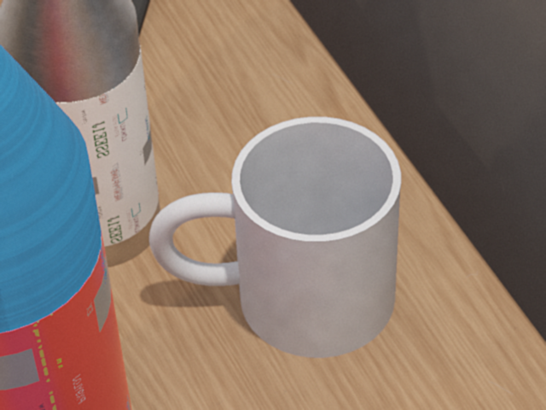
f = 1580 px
1. Is the camera more than 1000 mm away from pixel (98, 123)?
(A) Yes (B) No
(B) No
2. How far away does pixel (38, 65) sit from the point where this was shot?
(A) 1037 mm (B) 624 mm
(B) 624 mm
3. Pick the farther one: pixel (248, 120) or pixel (14, 28).
(A) pixel (248, 120) (B) pixel (14, 28)
(A) pixel (248, 120)
4. Which one's further back, pixel (142, 219) or pixel (426, 136)?
(A) pixel (426, 136) (B) pixel (142, 219)
(A) pixel (426, 136)
5. Kindly provide the distance between pixel (98, 123) and the mug at (295, 271).
(A) 102 mm (B) 164 mm (C) 264 mm
(A) 102 mm
